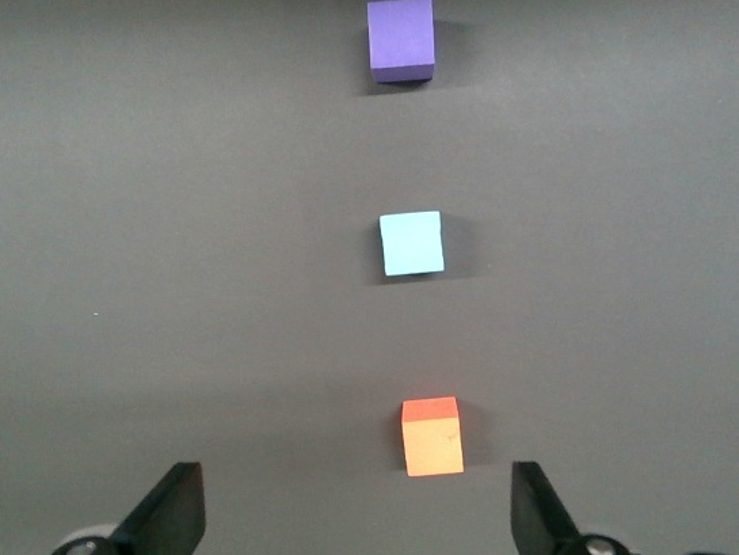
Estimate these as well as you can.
What's the distance to point [235, 41] from the camera position? Report lengths in m. Number only.
Answer:
0.572
How far is point [364, 94] from me, looking through this camera? Report lengths in m. Number only.
Answer:
0.568
I'd like the distance from the camera to point [201, 460]. Report lengths in m. Number only.
Answer:
0.642
Please give distance of point [666, 550] from point [571, 23]. Report lengths in m. Number only.
Answer:
0.610
